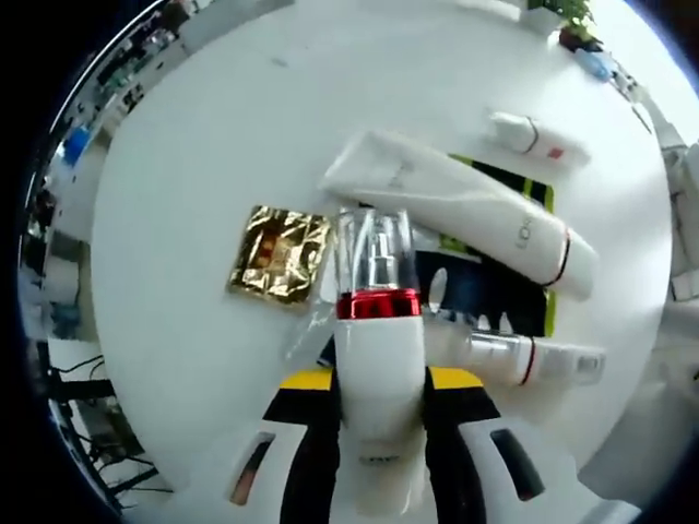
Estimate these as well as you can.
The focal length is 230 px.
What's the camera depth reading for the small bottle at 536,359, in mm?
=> Approximately 94 mm.
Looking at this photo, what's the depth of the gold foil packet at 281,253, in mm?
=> Approximately 138 mm.
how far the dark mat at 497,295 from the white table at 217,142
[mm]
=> Approximately 273 mm.
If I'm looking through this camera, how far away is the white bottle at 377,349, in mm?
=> Approximately 87 mm.
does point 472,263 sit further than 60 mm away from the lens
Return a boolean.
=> True
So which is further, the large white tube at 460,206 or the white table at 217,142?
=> The white table.
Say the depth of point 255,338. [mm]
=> Approximately 130 mm.
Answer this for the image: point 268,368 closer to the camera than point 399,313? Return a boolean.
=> False
